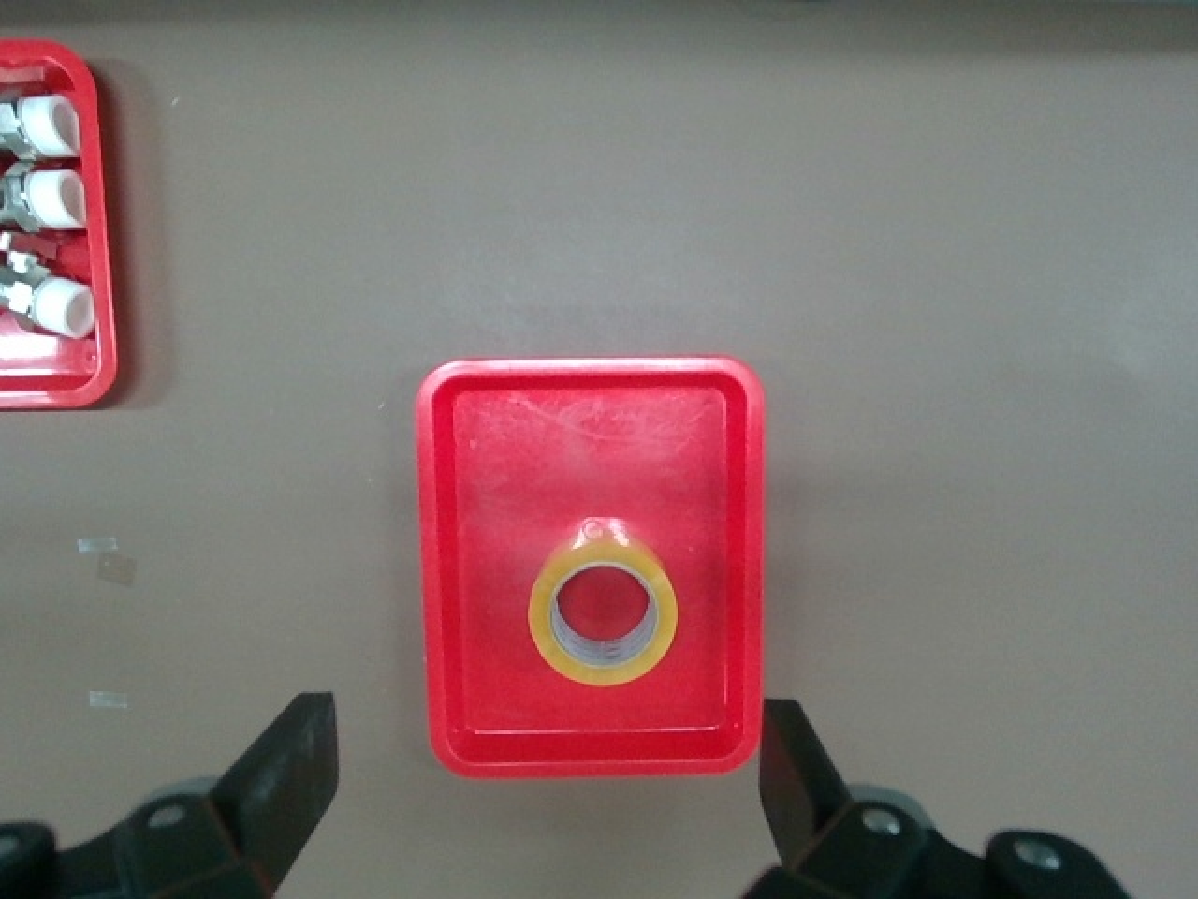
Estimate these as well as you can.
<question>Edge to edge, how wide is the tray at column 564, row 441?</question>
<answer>approx. 26 cm</answer>
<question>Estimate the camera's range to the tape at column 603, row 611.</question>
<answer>approx. 59 cm</answer>
